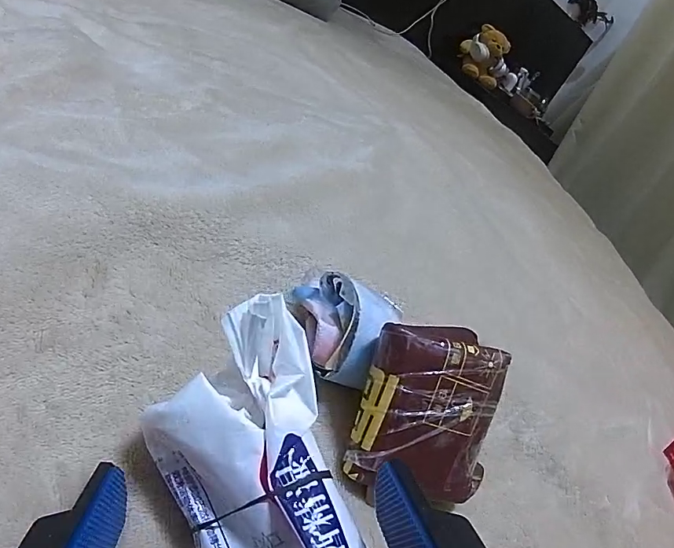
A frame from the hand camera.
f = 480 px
Question: The spot at <237, 301> and the spot at <322, 141>: which of them is farther from the lens?
Answer: Checking the spot at <237, 301> against the spot at <322, 141>, the farther from the camera turns out to be the spot at <322, 141>.

Question: Determine whether the spot at <266, 354> or the balled pale blue wrapper near <336, 330> is closer to the camera.
Answer: Of the spot at <266, 354> and the balled pale blue wrapper near <336, 330>, the camera is closer to the spot at <266, 354>.

Question: Which is at less depth: the spot at <138, 16> or the spot at <622, 142>?
Answer: Of the spot at <138, 16> and the spot at <622, 142>, the lower depth value goes to the spot at <138, 16>.

Question: How far off is the spot at <132, 150> from whoever took this picture (millimetres)?
Answer: The range from the camera to the spot at <132, 150> is 207 millimeters.

Question: Guess how far the spot at <529, 412> is from the lens. [millimetres]
Answer: The camera's distance to the spot at <529, 412> comes out to 232 millimeters.

Question: Quick check: how far is the spot at <622, 142> from the balled pale blue wrapper near <336, 330> (millimetres)?
Answer: The actual distance between the spot at <622, 142> and the balled pale blue wrapper near <336, 330> is close to 1914 millimeters.

Question: Let me check the distance from the spot at <266, 354> to the spot at <529, 412>. [millimetres]
Answer: From the spot at <266, 354> to the spot at <529, 412> it is 177 millimeters.

Question: Estimate the true distance between the spot at <132, 150> and the spot at <322, 141>. [millimetres]
Answer: In the real scene, the spot at <132, 150> and the spot at <322, 141> are separated by 152 millimeters, point to point.

